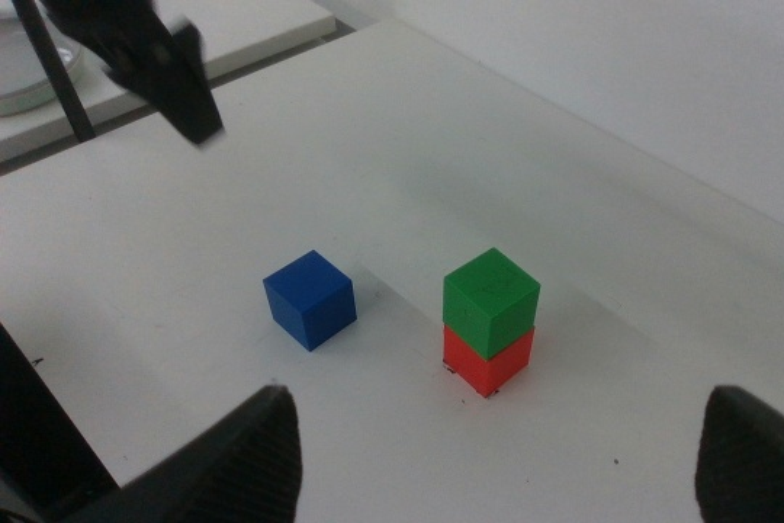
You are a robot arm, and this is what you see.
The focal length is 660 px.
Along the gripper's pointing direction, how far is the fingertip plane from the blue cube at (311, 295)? ~0.370 meters
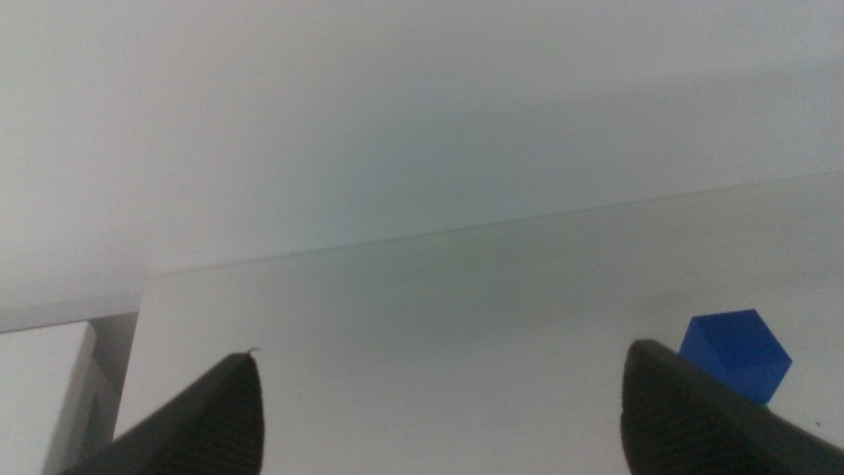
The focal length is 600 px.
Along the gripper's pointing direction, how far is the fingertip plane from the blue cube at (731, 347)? ~0.270 meters
